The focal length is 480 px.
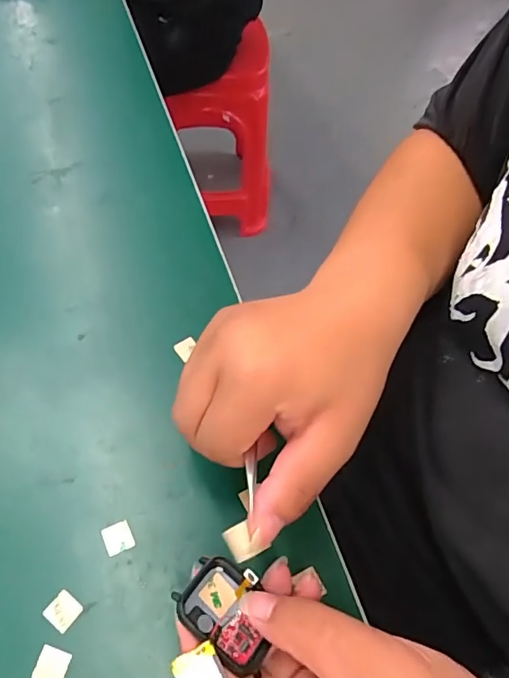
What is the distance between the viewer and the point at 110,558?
0.254 m

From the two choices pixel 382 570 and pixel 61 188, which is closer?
pixel 382 570

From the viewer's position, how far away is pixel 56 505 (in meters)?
0.266

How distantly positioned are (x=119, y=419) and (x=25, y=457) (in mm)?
63

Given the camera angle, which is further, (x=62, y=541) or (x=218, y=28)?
(x=218, y=28)

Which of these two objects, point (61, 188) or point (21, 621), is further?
point (61, 188)

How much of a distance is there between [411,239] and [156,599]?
0.257 m

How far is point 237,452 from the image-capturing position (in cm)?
23.0

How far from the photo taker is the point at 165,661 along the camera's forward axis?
0.767 feet

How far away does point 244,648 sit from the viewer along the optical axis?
0.204 metres

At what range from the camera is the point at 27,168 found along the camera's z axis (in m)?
0.410

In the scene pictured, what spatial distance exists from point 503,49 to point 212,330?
239 mm

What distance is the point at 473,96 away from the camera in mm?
341

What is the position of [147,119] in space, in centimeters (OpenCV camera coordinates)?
(-10.7, -20.4, 45.8)

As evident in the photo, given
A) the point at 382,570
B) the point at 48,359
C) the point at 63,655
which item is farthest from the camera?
the point at 382,570

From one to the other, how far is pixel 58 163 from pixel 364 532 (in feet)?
1.310

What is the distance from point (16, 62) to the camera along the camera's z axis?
1.615ft

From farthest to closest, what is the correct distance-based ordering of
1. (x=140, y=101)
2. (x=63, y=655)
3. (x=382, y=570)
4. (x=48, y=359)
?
(x=140, y=101) → (x=382, y=570) → (x=48, y=359) → (x=63, y=655)

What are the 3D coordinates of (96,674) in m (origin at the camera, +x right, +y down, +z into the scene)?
(-0.082, 0.171, 0.225)

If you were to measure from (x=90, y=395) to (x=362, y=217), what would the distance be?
0.739ft

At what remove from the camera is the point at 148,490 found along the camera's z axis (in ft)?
0.913

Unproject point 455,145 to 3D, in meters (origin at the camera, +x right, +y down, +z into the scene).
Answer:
(0.129, -0.128, 0.358)

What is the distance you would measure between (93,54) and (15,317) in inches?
12.87
